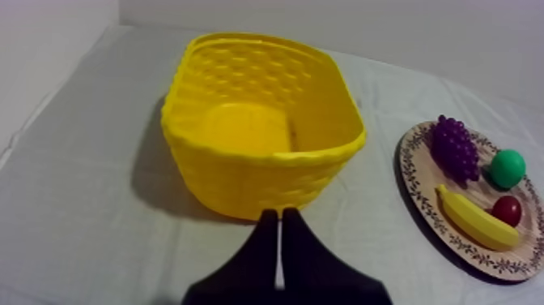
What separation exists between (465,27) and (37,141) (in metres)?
0.885

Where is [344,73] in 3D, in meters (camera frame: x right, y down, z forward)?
(0.146, -0.164, 0.608)

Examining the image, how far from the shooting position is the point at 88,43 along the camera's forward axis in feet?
1.706

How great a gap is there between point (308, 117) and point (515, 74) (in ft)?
2.296

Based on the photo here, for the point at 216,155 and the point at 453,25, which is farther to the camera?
the point at 453,25

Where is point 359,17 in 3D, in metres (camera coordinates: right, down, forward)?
(0.190, -0.300, 0.619)

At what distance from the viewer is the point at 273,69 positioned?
0.442m

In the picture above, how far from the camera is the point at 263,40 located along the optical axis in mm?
416

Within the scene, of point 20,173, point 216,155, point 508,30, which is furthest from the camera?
point 508,30

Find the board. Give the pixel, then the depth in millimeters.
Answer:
(414, 180), 406 millimeters

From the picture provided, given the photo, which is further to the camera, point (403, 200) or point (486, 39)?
point (486, 39)

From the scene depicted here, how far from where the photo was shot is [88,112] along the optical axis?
1.349 feet

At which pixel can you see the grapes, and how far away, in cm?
(453,148), 42.8 cm

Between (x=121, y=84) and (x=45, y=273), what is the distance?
1.093ft

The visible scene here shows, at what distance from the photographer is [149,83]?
48.2cm

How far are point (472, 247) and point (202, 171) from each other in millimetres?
345

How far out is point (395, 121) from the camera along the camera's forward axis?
1.699 ft

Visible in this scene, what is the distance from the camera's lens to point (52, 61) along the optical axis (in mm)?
410

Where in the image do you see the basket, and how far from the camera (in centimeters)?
[259, 130], 43.8 centimeters

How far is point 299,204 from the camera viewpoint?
1.040 feet
